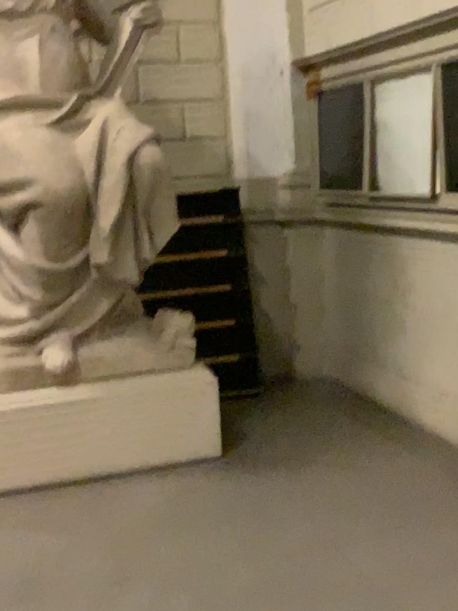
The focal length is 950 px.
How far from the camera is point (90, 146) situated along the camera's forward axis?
492cm

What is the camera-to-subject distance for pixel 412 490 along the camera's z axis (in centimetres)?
464

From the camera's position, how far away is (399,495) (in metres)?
4.59

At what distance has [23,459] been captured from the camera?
5043 millimetres

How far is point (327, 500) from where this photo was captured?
15.1 feet

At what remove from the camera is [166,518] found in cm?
450

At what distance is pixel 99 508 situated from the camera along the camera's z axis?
15.3ft
